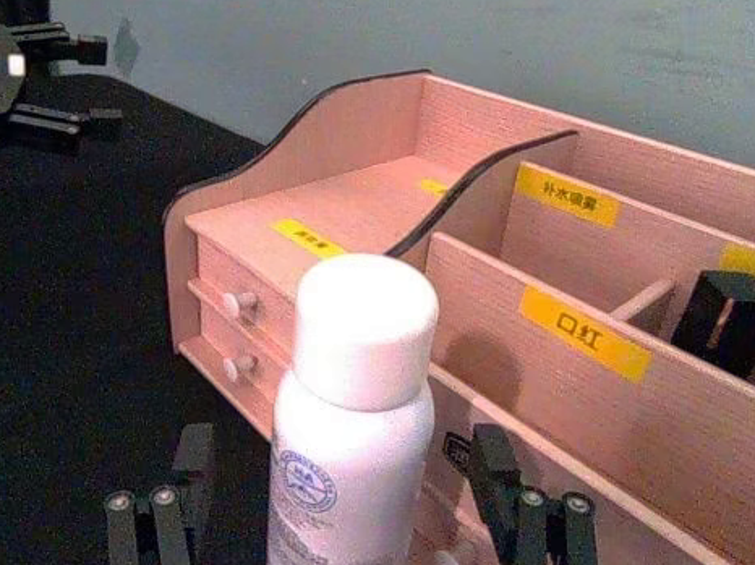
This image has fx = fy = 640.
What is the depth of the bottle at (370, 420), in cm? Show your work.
Actual span ≈ 4.2 cm
Edges: (272, 416), (433, 423)
Span in the image = √((433 − 272)² + (423 − 416)²) = 161 px
Depth = focal length × actual span / span in the image = 640 × 4.2 / 161 = 16.7 cm
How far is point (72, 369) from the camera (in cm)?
34.3
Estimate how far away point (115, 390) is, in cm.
33.0
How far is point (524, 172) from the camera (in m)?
0.300
